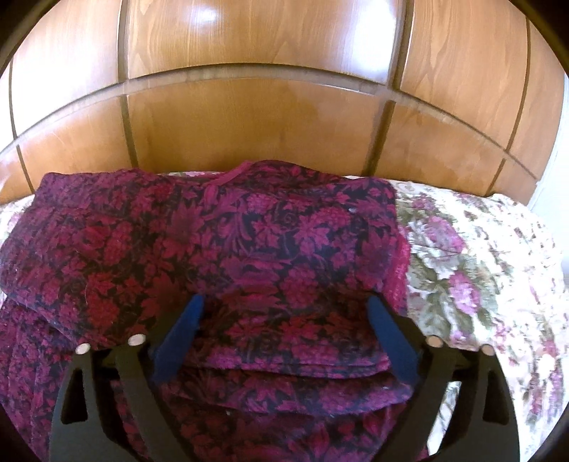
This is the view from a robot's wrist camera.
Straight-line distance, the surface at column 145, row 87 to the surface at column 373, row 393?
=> ~15.6in.
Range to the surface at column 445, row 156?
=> ~12.6in.
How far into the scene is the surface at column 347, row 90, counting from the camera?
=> ~9.6in.
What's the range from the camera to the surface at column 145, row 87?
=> ~8.0in.
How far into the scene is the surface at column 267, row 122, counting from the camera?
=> ~10.9in.
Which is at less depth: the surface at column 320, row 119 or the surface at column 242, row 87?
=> The surface at column 242, row 87.
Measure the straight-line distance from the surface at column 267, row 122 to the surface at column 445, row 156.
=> ~13.5in.
